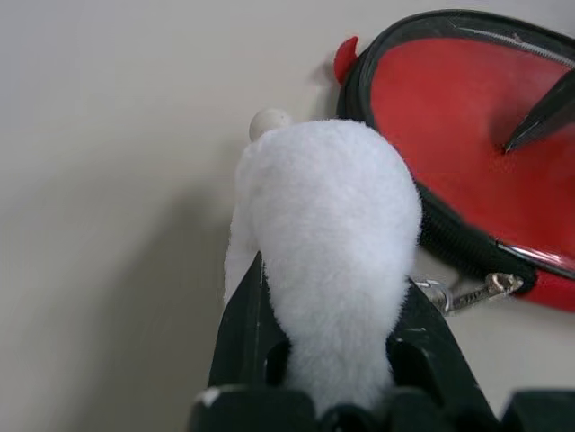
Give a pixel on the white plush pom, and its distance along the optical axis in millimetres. (327, 262), 60mm
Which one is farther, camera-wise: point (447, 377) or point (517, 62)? point (517, 62)
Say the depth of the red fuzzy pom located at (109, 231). I can't see the red fuzzy pom here.
